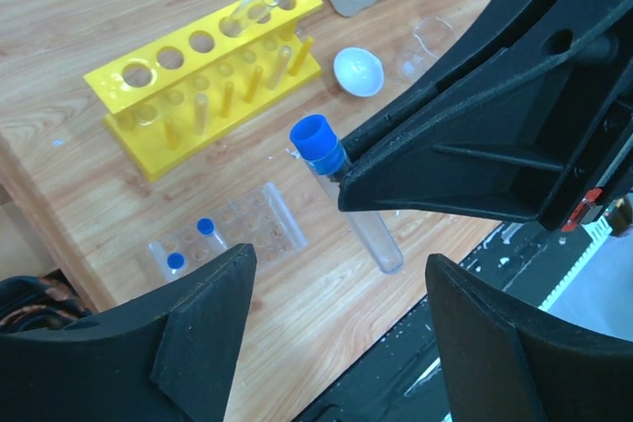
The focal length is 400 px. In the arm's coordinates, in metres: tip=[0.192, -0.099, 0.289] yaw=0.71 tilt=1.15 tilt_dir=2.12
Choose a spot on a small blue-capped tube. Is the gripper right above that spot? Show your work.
Small blue-capped tube: at (205, 225)
Going straight down, the gripper lands at: (253, 287)
Offset right in the image ≈ -0.052 m
Offset up in the image ≈ 0.044 m
Image right, in the arm's axes = (cos(yaw), sin(yaw)) = (cos(0.71), sin(0.71)) = (0.758, 0.652)
Image up, in the arm's axes = (-sin(yaw), cos(yaw)) = (-0.652, 0.758)
Move = offset right × image right + offset up × image up = -0.052 × (0.758, 0.652) + 0.044 × (-0.652, 0.758) = (-0.068, -0.001) m
Goal = tip + move = (0.192, -0.099) + (-0.068, -0.001) = (0.124, -0.100) m
Distance to move = √((-0.068)² + (-0.001)²) = 0.068 m
Lined up (within 0.02 m)? 0.068 ≥ 0.02, so no
